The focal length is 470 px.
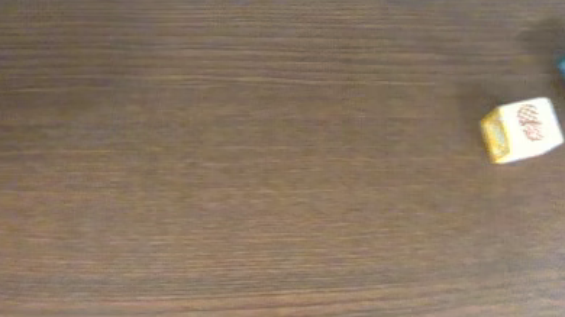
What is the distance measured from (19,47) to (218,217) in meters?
0.190

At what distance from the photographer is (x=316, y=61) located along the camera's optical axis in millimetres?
331

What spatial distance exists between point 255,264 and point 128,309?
8.4cm

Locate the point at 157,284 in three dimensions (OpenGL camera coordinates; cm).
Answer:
(-7.9, -8.0, -29.4)

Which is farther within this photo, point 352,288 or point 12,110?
point 12,110

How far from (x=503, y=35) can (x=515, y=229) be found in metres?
0.137

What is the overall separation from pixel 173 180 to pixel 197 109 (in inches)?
2.02

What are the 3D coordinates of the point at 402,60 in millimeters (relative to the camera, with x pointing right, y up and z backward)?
(83, 68, -329)

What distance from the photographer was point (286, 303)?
0.944 feet

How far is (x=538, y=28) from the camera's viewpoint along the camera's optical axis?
332 millimetres

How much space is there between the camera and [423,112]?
318mm

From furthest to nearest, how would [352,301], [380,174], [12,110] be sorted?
[12,110] > [380,174] > [352,301]

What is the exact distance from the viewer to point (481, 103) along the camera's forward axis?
0.318m

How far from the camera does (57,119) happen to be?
327 mm

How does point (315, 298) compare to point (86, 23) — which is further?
point (86, 23)

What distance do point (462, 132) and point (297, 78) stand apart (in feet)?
0.384

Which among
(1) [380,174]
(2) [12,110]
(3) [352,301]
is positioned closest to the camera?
(3) [352,301]

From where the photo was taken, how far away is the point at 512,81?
322mm

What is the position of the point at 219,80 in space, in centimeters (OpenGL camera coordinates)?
(-4.3, 5.3, -33.0)

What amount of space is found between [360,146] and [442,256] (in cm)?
8.9

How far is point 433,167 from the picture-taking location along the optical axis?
0.308 m

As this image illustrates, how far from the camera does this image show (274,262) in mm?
295

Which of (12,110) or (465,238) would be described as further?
(12,110)
